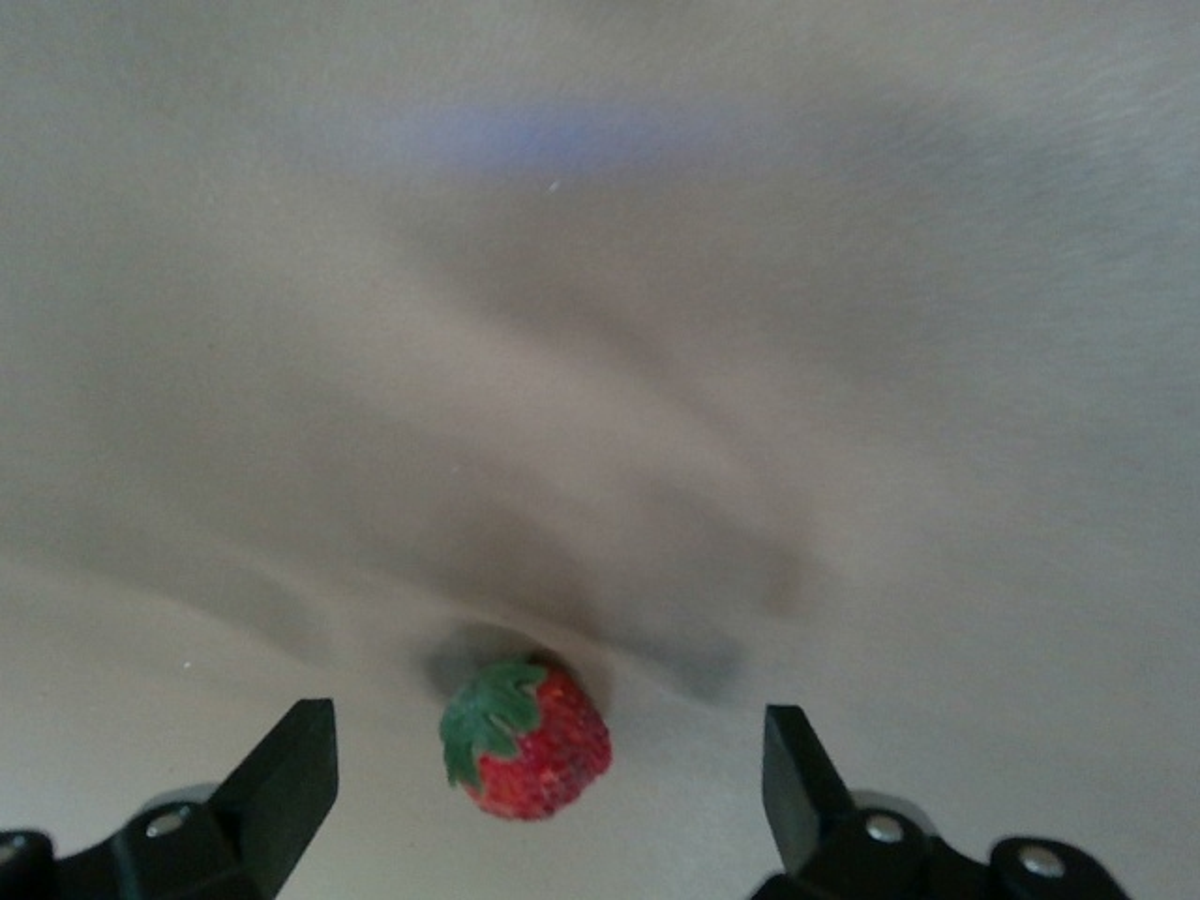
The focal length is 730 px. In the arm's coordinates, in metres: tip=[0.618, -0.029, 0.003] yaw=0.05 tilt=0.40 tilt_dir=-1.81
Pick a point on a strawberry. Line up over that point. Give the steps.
Strawberry: pixel (522, 730)
Spot straight below the gripper: (556, 717)
Error right in the image ≈ -0.004 m
Error up in the image ≈ 0.010 m
Image right, in the arm's axes = (cos(yaw), sin(yaw)) = (cos(0.05), sin(0.05)) = (0.999, 0.050)
Image up, in the arm's axes = (-sin(yaw), cos(yaw)) = (-0.050, 0.999)
Move = error right × image right + error up × image up = -0.004 × (0.999, 0.050) + 0.010 × (-0.050, 0.999) = (-0.004, 0.010) m
New position = tip + move = (0.618, -0.029) + (-0.004, 0.010) = (0.614, -0.019) m
Distance to move = √((-0.004)² + 0.010²) = 0.011 m
Lined up before the move (within 0.02 m)? 0.011 < 0.02, so yes
